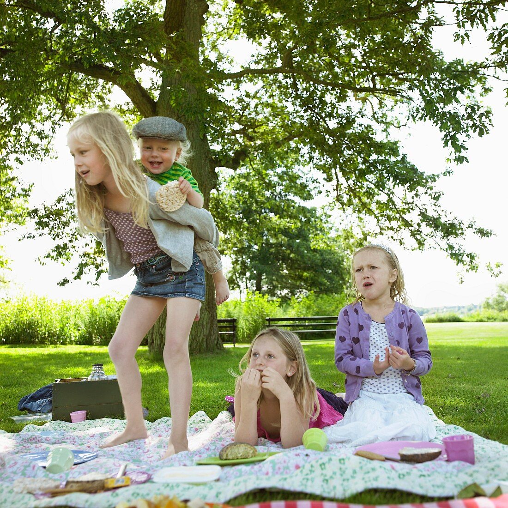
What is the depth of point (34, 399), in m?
4.594
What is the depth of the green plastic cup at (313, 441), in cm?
261.9
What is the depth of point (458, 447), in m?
2.346
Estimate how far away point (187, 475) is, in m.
2.221
